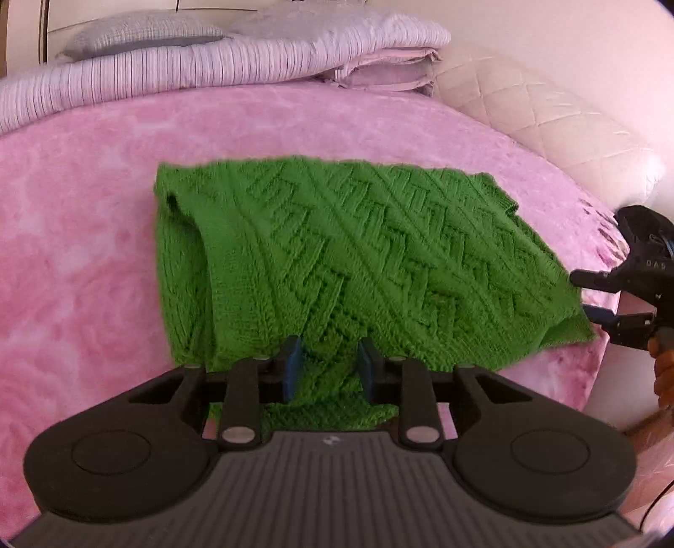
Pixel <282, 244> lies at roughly 0.207 m from the camera.
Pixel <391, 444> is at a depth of 0.057 m.
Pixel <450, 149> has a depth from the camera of 0.583 m.
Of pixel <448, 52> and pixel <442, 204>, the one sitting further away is pixel <448, 52>.
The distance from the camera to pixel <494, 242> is 0.271 m.
